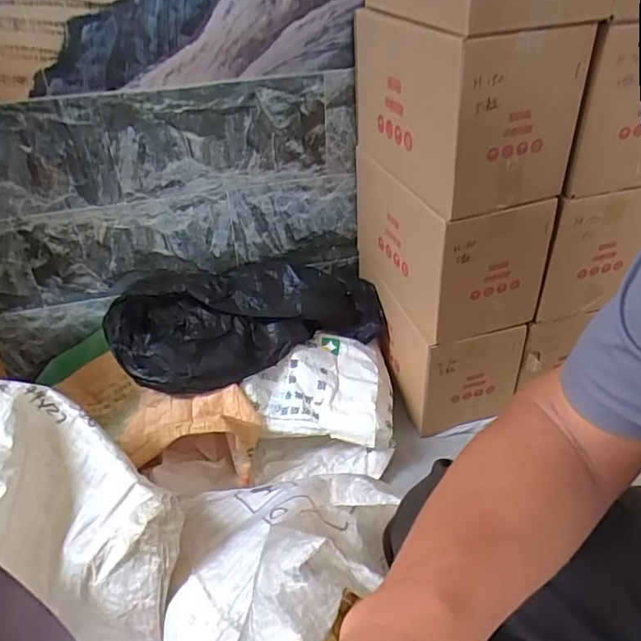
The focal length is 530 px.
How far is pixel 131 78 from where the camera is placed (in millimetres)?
881

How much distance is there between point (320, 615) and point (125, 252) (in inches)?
34.25

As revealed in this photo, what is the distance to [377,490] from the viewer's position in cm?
60.2

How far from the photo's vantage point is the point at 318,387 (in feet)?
3.37

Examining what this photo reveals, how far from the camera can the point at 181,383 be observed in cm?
95.9

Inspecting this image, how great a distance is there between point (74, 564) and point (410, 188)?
0.75 metres

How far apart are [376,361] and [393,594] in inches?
34.22

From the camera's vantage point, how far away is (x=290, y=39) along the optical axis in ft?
3.42

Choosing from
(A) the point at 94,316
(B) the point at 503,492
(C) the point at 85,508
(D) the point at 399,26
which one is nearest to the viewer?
(B) the point at 503,492

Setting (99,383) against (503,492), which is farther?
(99,383)

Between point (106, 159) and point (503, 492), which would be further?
point (106, 159)

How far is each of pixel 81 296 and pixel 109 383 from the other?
193 mm

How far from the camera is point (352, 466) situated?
970 mm

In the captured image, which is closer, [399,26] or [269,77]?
[399,26]

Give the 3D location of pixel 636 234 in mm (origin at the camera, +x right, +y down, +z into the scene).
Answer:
(534, -145, 889)

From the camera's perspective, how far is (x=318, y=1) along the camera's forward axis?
105.3 centimetres

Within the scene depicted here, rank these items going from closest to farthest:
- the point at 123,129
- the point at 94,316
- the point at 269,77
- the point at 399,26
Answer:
the point at 399,26
the point at 123,129
the point at 269,77
the point at 94,316

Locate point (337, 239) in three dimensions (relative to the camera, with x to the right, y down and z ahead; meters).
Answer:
(0.040, -0.188, 1.228)

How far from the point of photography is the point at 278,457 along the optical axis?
3.419 feet

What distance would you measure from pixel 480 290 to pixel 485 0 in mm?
417

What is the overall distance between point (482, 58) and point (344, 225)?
579 millimetres

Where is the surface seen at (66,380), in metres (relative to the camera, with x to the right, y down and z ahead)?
(-0.525, 0.124, 1.089)

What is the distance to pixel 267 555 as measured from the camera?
359mm
